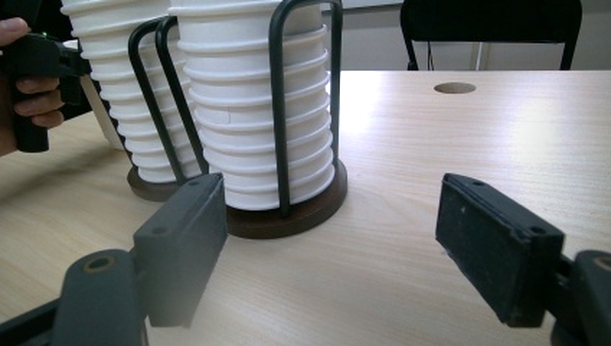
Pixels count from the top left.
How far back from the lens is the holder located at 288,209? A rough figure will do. approximately 19 cm
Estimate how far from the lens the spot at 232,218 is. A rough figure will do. approximately 20 cm
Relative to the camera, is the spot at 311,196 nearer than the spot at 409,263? no
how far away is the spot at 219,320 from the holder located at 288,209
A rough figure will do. approximately 7 cm
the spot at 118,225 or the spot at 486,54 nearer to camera the spot at 118,225
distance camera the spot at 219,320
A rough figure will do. approximately 15 cm
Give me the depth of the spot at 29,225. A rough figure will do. approximately 25 cm
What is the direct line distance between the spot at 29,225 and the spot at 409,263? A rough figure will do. approximately 29 cm
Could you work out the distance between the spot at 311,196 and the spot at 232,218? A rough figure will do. approximately 5 cm
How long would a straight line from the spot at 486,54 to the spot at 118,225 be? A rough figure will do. approximately 157 cm
